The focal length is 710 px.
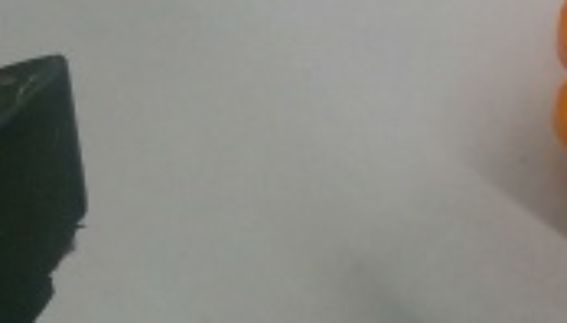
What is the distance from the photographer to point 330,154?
0.199m

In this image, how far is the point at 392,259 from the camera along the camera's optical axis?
0.176m

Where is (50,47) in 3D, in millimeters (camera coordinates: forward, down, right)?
(246, -39, -79)

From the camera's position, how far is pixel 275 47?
229 mm

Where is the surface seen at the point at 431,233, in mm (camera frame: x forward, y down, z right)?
(178, 18, 37)

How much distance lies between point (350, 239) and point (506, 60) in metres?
0.077

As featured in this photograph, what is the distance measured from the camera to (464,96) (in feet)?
0.668

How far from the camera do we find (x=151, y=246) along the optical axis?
0.190 m

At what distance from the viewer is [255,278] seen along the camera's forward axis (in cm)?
17.9

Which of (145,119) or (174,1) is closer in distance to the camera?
(145,119)

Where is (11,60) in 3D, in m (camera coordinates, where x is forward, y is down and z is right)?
(0.245, -0.035, -0.092)

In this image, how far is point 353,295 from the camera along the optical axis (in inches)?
6.76

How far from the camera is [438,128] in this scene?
198 millimetres

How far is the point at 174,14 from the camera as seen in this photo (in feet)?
0.810

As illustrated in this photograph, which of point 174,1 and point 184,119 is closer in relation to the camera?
point 184,119

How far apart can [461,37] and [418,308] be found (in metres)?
0.093

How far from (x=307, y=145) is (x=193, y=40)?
0.204ft

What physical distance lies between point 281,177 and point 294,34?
2.27 inches
